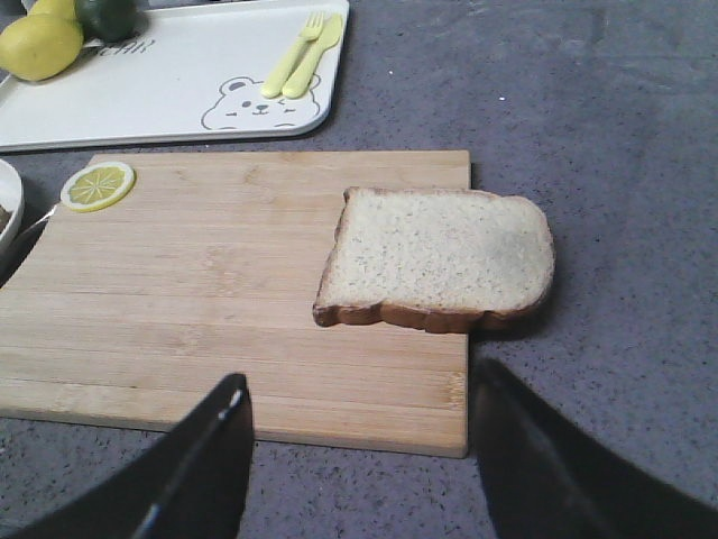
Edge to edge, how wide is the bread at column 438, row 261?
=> My estimate is 135mm.
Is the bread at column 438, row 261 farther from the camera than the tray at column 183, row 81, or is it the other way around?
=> Farther: the tray
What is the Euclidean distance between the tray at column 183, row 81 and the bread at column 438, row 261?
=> Approximately 385mm.
